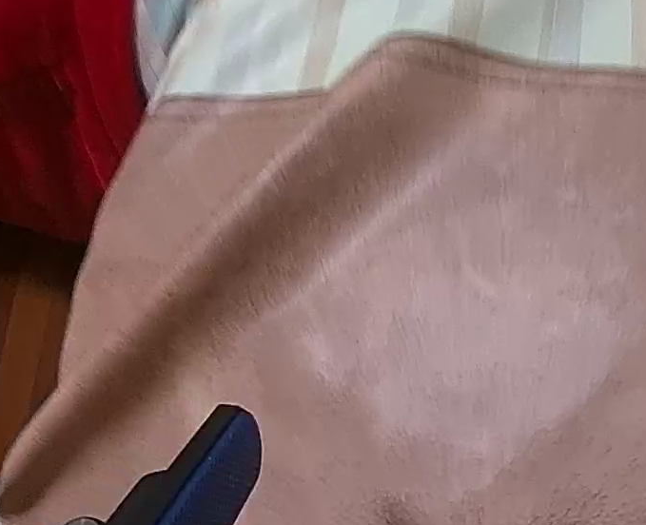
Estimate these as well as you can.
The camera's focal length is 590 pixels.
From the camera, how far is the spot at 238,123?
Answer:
It's about 0.257 m away.
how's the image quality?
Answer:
a bit soft and grainy, decently lit
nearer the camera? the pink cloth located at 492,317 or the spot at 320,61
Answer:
Looks like the pink cloth located at 492,317.
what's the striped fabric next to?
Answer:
It's next to the top edge of the large brownish-pink blanket.
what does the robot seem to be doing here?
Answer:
It seems to be handling or spreading out bedding, though the gripper isn't clearly holding anything yet.
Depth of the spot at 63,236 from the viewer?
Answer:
I'd say 0.627 m.
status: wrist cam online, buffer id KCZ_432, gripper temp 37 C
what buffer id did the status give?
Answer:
KCZ_432
